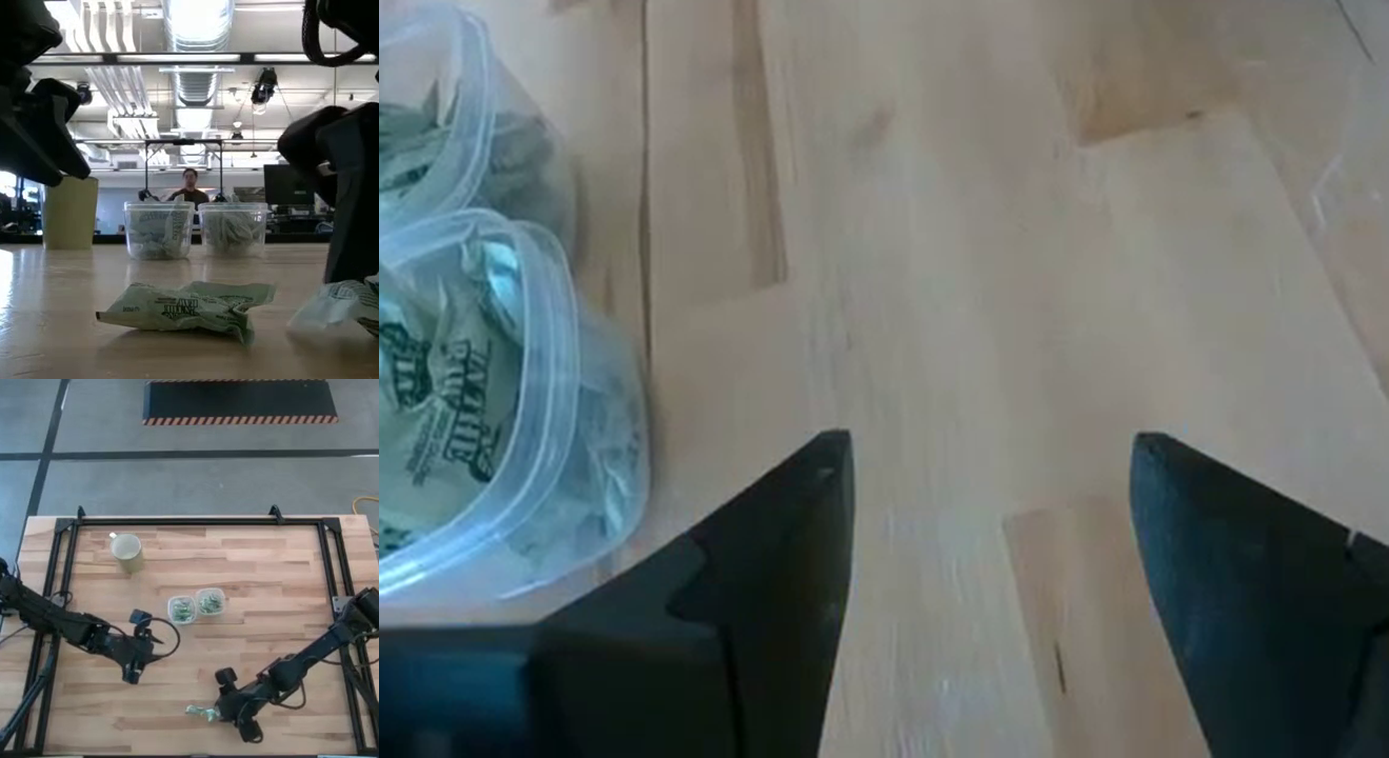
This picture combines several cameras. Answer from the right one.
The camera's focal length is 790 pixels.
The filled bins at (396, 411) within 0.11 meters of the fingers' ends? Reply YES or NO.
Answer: NO
